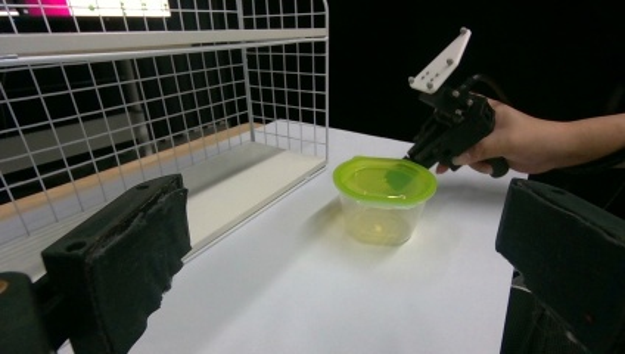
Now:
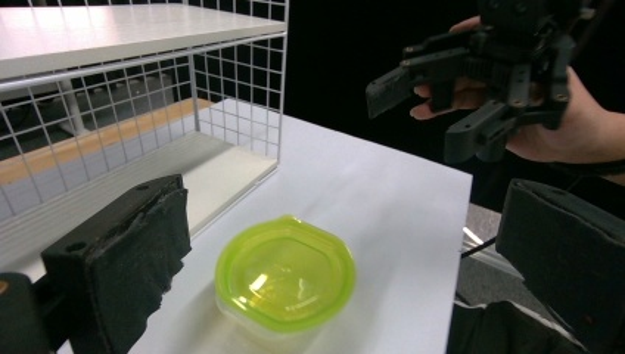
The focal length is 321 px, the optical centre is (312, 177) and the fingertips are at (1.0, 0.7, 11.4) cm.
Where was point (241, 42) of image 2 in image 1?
[287, 42]
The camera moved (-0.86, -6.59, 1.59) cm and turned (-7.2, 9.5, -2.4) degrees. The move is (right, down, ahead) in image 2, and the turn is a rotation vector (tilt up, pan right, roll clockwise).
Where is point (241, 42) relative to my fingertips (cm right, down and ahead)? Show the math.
Same point in image 1: (287, 42)
Lens distortion: small
Corrected for the turn = (287, 42) rotated by (7.2, -9.5, 2.4) degrees = (236, -15)
Shift in y = -15 - 42 = -57 px
Pixels from centre = -15 - 177 = -192 px
Depth = (focal length × move down - pixels from centre × move ahead) / shift = (321 × (-6.59) - (-192) × 1.59) / (-57) = (-2115.39 - (-305.28)) / (-57) = -1810.11 / (-57) = 31.8 cm
Right of the camera ≈ -7.2 cm
Down from the camera ≈ -13.5 cm
From the fingertips = (right, down, depth) - fingertips = (-7.2, -13.5, 31.8) - (1.0, 0.7, 11.4) = (-8.2, -14.2, 20.4) cm
Between the fingers? no
